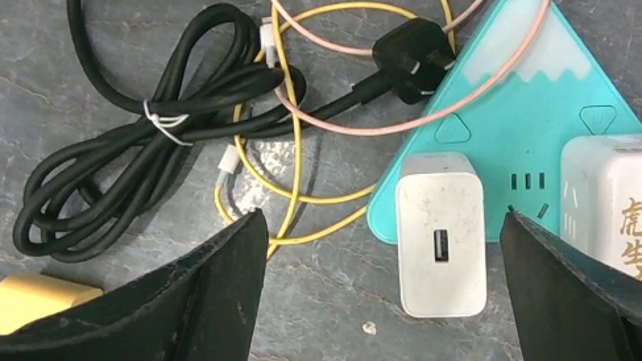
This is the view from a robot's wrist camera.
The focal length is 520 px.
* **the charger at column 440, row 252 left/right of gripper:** Right.
